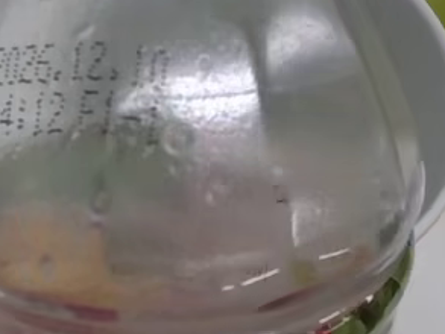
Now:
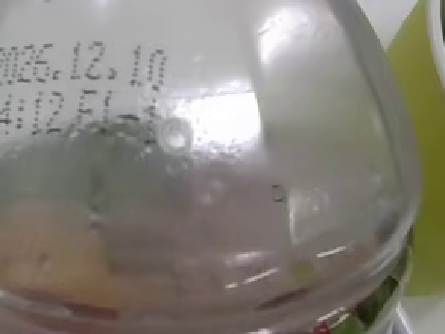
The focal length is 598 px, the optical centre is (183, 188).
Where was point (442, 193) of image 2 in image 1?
out of view
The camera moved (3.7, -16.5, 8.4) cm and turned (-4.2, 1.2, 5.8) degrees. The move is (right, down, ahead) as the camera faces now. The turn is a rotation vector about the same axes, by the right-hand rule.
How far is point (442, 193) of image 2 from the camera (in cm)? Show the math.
Same point in image 1: out of view, so can't triangulate
Estimated depth ≈ 29.9 cm
